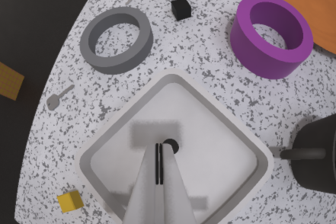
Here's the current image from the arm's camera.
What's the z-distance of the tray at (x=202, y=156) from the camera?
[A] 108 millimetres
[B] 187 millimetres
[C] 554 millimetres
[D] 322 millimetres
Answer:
[B] 187 millimetres
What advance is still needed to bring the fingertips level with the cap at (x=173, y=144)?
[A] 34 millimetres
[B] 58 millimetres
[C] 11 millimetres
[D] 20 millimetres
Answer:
[A] 34 millimetres
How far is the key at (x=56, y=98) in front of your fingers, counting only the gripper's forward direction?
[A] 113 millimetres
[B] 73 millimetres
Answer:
[A] 113 millimetres
